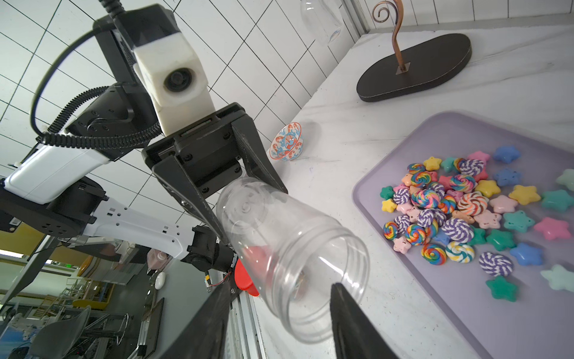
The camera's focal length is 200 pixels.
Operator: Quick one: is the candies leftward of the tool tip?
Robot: no
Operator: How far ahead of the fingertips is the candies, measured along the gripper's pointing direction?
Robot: 6.3 inches
